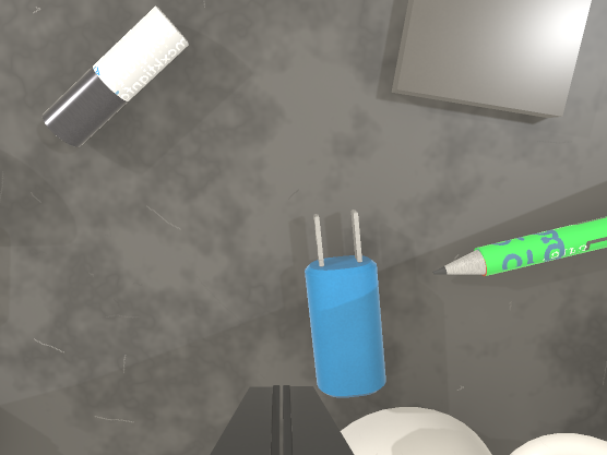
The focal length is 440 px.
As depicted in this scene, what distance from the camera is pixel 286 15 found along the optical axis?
0.14 meters

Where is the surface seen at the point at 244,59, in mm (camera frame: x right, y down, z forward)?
(-20, -56, 147)

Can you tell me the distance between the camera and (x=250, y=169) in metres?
0.15

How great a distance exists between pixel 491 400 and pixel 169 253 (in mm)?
134

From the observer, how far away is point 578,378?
172mm

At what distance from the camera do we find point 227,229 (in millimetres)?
157

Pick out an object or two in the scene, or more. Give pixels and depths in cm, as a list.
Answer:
- plug (345, 321): 14.5 cm
- tile (496, 32): 14.0 cm
- pen (549, 244): 15.2 cm
- battery (115, 79): 13.3 cm

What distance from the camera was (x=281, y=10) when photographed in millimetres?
144

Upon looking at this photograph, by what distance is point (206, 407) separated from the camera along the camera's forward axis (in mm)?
170

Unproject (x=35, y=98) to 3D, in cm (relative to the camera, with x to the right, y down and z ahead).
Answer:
(-9.0, -4.3, 14.7)

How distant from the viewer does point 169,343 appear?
16.4 centimetres

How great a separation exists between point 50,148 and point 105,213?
1.11 inches

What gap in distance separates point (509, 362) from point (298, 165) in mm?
109

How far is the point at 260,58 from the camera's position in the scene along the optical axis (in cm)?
14.7

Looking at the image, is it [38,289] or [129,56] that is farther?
[38,289]

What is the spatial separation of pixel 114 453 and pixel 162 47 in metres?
0.15
